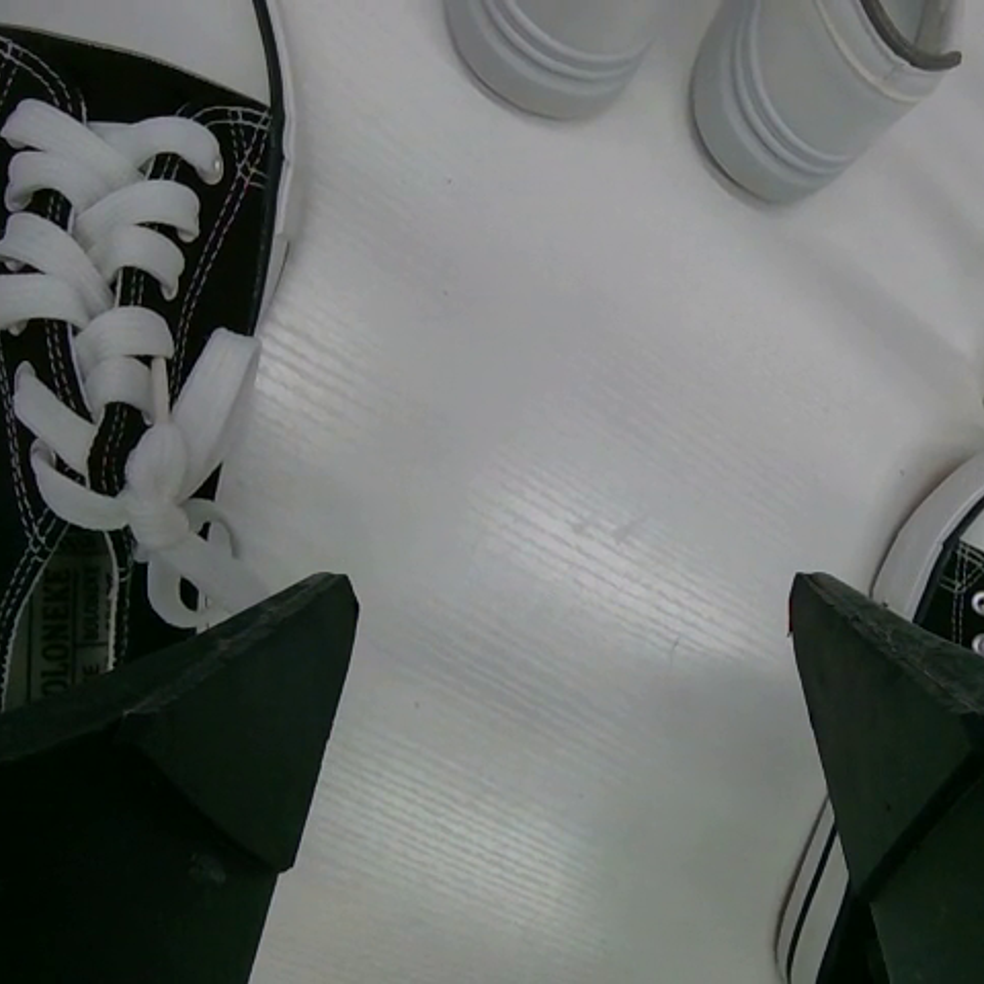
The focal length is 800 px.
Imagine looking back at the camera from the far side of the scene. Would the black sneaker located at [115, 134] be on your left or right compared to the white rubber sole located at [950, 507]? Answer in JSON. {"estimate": "right"}
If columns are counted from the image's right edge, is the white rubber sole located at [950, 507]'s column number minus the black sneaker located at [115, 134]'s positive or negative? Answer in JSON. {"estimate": "negative"}
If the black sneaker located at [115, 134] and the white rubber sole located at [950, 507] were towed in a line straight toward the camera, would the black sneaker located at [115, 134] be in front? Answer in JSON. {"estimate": "yes"}
